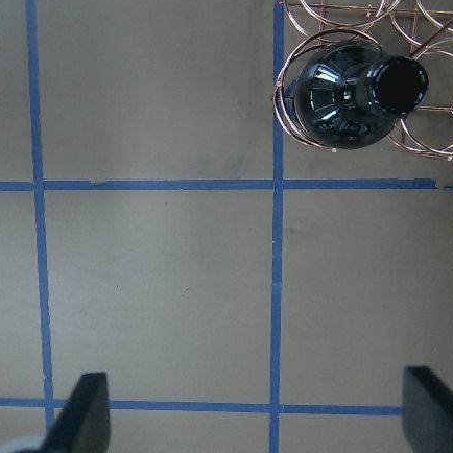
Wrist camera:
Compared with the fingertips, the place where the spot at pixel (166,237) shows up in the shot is higher.
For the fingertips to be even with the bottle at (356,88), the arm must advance 11.3cm.
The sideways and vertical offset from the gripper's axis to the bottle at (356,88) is 6.3cm right and 10.7cm up.
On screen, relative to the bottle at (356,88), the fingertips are lower.
